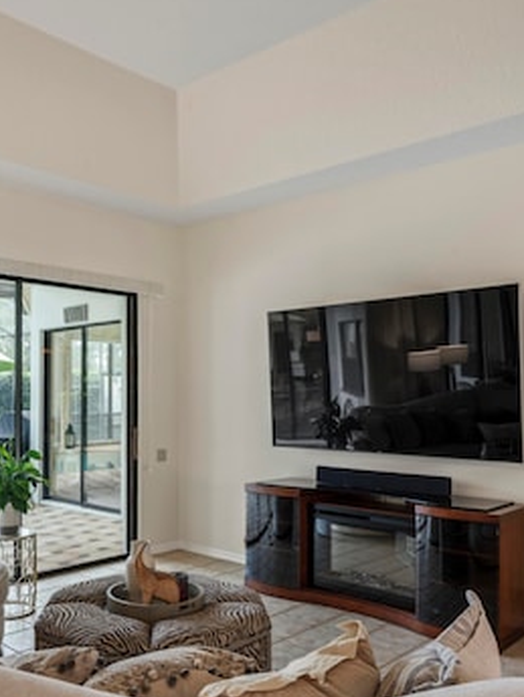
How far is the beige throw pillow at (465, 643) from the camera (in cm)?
130.4
